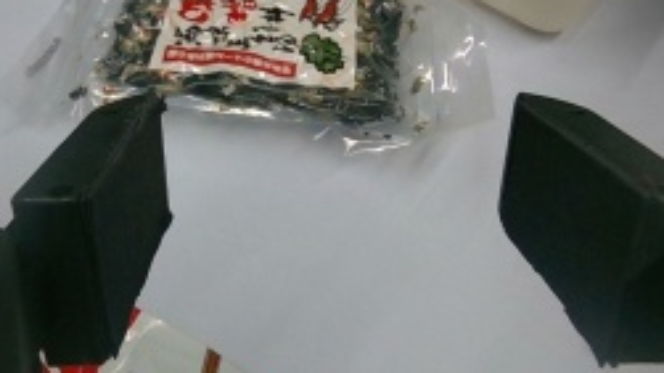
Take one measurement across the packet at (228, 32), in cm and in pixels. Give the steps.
True size ≈ 26.3 cm
Opposite edges: (57, 13), (470, 60)
Size in pixels = √((470 − 57)² + (60 − 13)²) = 416 px
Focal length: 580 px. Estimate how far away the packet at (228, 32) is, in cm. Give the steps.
Depth = focal length × true size / size in pixels = 580 × 26.3 / 416 = 36.7 cm
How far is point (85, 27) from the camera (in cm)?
34.5
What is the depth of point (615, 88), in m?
0.378
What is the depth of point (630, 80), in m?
0.385
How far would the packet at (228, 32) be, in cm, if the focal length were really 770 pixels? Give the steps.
Depth = focal length × true size / size in pixels = 770 × 26.3 / 416 = 48.7 cm
